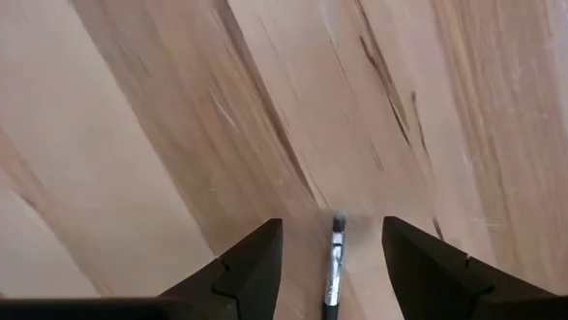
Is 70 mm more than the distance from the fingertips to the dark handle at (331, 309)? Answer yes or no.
yes

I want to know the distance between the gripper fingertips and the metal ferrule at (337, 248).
That's about 12 mm.

